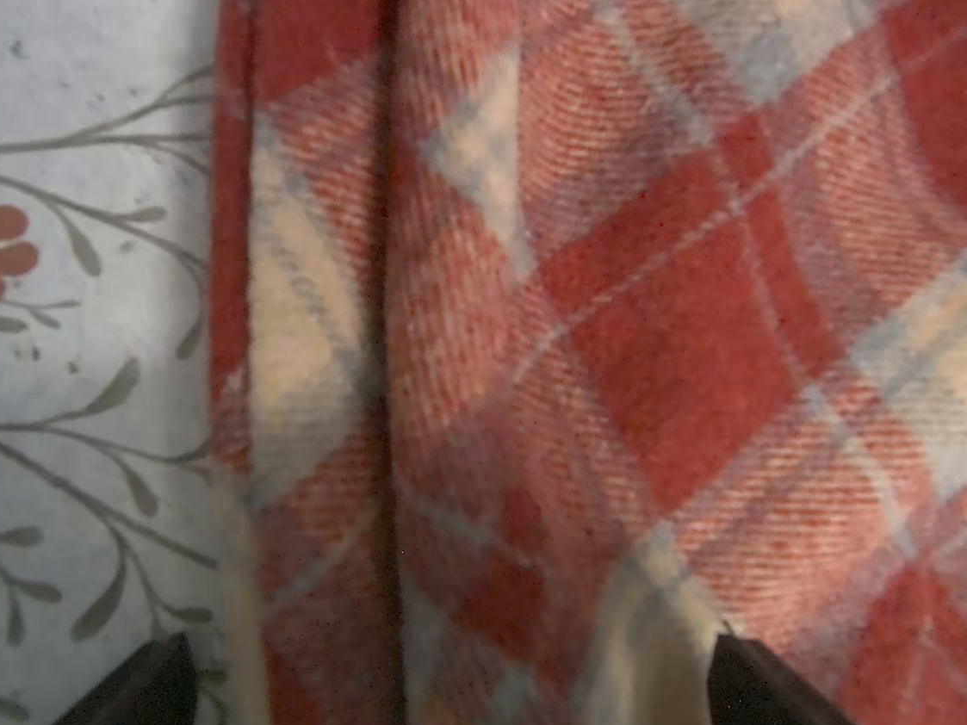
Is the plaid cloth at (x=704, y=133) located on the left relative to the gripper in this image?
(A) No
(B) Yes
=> A
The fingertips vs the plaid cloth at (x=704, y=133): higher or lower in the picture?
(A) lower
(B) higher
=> A
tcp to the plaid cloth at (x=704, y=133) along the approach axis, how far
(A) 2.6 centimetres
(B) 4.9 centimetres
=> B
